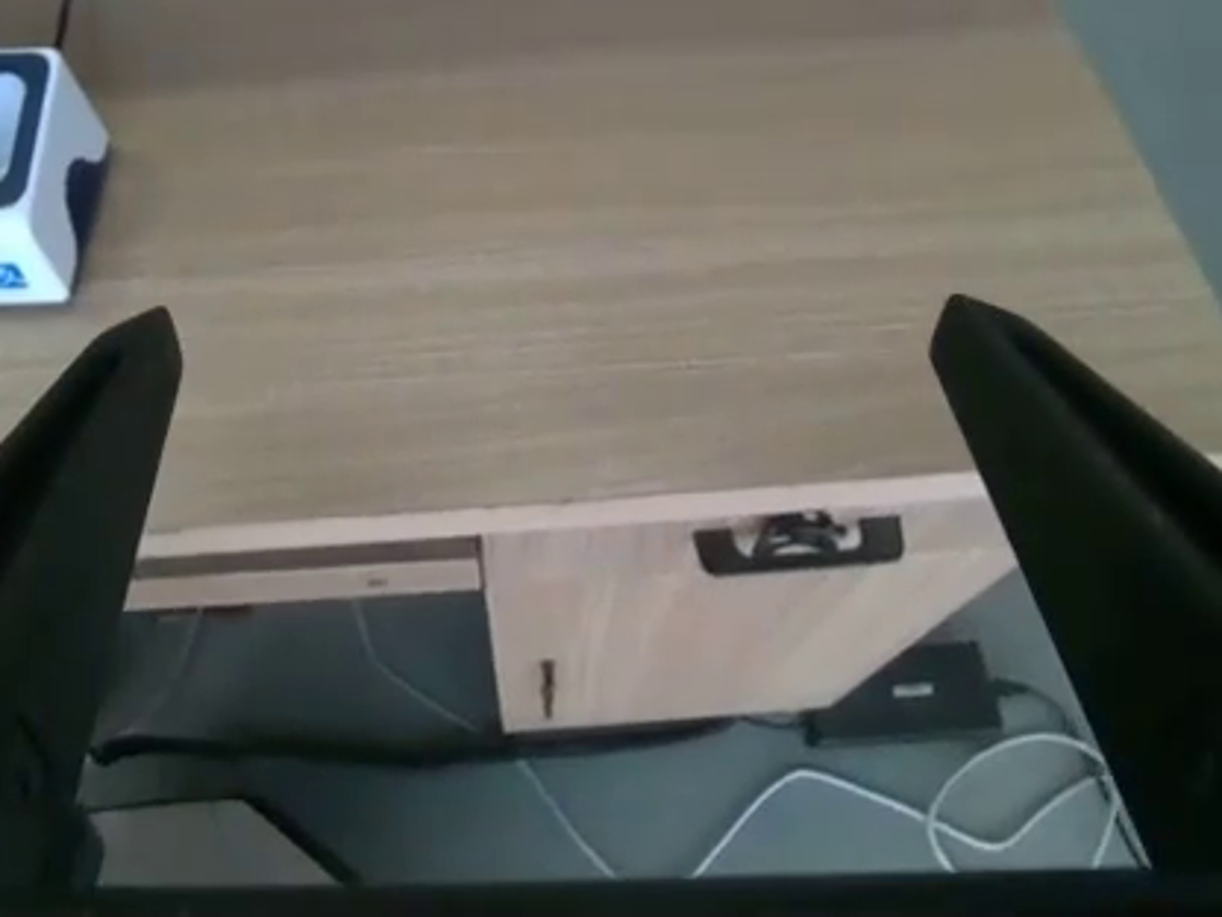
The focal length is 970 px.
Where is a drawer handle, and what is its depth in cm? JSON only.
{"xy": [803, 545], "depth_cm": 48.8}
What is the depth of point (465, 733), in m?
1.044
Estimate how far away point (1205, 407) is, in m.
0.441
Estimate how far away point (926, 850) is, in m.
1.052
